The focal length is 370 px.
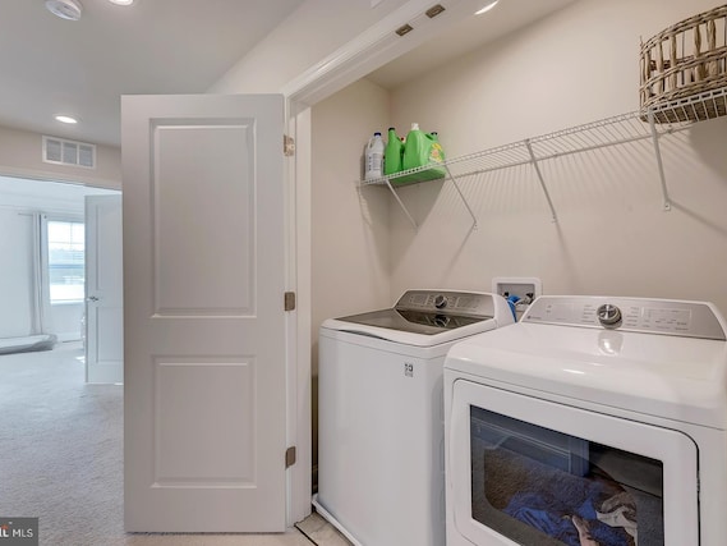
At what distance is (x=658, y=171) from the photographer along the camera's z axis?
1.41 meters

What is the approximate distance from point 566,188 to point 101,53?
8.16 feet

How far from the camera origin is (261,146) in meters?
1.61

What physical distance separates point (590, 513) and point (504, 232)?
4.09 feet

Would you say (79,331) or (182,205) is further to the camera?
(79,331)

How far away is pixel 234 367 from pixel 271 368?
0.54ft

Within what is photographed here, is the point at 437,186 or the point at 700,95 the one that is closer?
the point at 700,95

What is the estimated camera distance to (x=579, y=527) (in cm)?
92

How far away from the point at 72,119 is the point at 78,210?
4116 mm

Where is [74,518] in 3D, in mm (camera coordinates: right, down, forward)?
(-1368, 1161, 1719)

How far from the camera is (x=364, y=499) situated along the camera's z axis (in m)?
1.48

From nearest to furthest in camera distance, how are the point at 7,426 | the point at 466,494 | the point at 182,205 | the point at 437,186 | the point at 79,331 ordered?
the point at 466,494 → the point at 182,205 → the point at 437,186 → the point at 7,426 → the point at 79,331

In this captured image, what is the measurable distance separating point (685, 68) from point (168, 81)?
8.45 ft

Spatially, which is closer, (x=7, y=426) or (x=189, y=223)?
(x=189, y=223)

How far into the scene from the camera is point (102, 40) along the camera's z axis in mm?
1859

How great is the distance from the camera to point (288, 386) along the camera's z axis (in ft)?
5.56

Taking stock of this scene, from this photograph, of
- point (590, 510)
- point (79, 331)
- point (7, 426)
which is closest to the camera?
point (590, 510)

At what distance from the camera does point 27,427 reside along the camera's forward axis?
8.87 ft

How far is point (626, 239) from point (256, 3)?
6.10 feet

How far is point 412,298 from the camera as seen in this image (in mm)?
2023

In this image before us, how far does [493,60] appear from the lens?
187cm

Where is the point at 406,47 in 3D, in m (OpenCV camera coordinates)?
(0.15, -0.80, 1.31)

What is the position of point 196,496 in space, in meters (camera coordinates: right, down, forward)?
(-0.75, 1.00, 1.63)
